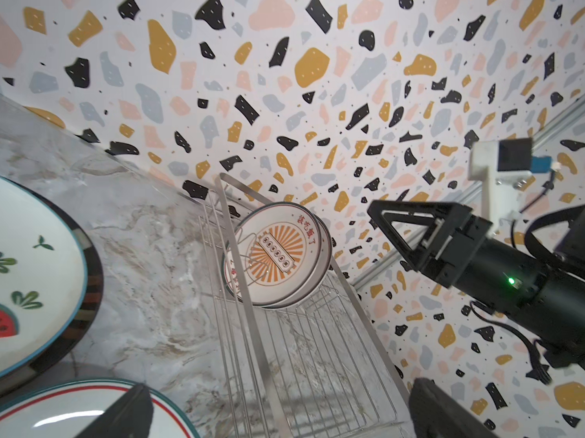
Please say distance from gripper finger tip until the plate at (21, 434). Answer in a sentence.

It's 22.6 centimetres.

How far is the dish rack at (309, 368) from my fingertips? Tell me briefly.

Roughly 40.6 centimetres.

